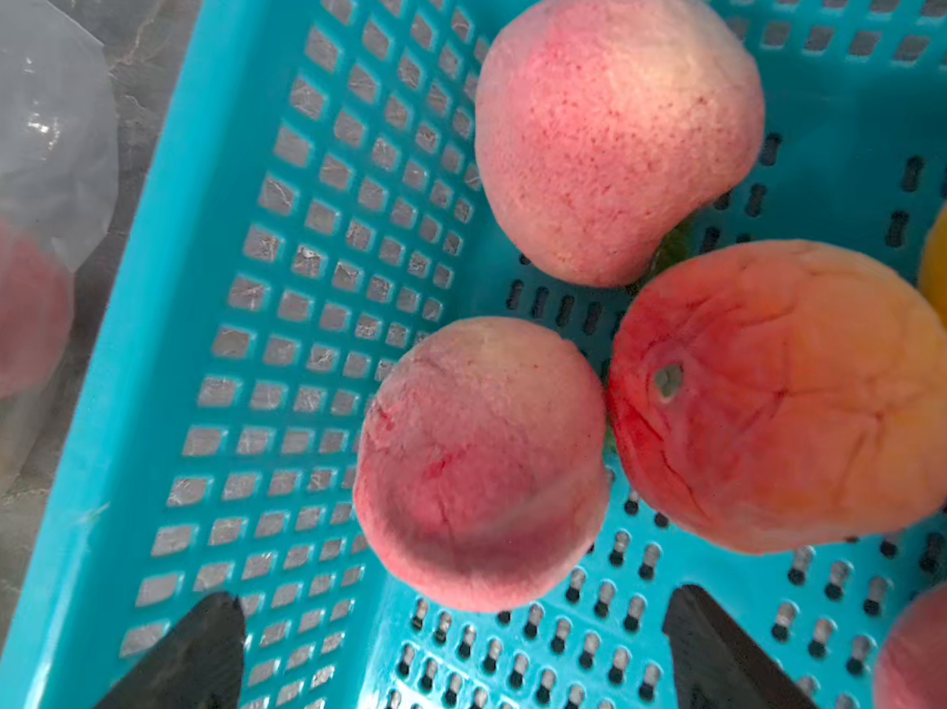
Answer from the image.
A gripper closing on the peach at column 482, row 464 needs an opening of about 6.1 cm.
Looking through the camera, the peach at column 482, row 464 is about 11.5 cm away.
